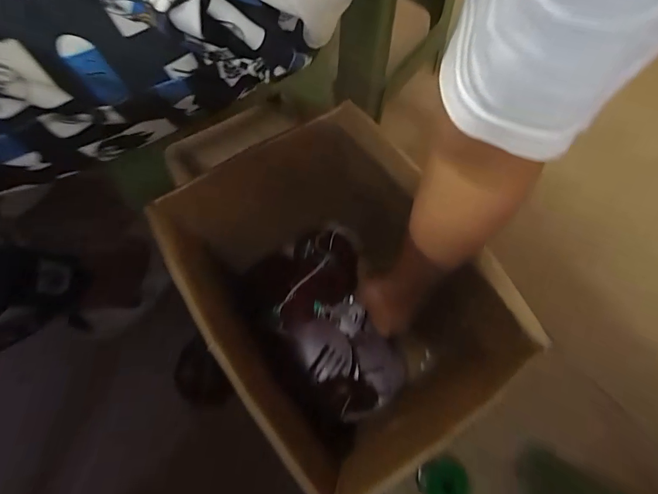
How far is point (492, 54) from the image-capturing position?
15.9 cm

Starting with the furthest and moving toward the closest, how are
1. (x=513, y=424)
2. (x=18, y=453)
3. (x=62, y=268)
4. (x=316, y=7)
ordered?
(x=513, y=424), (x=18, y=453), (x=62, y=268), (x=316, y=7)

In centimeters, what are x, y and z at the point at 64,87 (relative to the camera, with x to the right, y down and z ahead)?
(-16.6, -10.0, 24.1)

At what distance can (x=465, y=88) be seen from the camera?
182 millimetres

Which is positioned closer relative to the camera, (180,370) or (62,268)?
(62,268)

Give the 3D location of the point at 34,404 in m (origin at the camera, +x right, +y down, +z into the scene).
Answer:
(-0.496, 0.266, 0.675)

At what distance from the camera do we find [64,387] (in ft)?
2.283

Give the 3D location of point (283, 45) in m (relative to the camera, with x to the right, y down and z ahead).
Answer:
(-0.033, -0.150, 0.283)

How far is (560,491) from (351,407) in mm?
467

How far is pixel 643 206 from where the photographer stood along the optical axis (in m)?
1.477

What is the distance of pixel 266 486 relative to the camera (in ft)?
1.952

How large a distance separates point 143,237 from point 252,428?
37.0 cm

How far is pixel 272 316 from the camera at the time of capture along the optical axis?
2.326 ft

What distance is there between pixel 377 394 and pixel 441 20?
0.782 meters

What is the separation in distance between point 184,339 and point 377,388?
421 millimetres

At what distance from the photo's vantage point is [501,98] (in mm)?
166

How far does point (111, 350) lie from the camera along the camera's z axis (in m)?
0.749

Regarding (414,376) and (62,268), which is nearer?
(62,268)

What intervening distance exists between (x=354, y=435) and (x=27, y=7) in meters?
0.635

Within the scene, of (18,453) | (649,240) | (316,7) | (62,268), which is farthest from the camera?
(649,240)

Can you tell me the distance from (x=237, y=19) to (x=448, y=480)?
0.695 meters

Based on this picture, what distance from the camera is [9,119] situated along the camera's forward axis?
0.243 meters

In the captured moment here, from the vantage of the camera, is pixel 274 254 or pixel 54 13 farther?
pixel 274 254
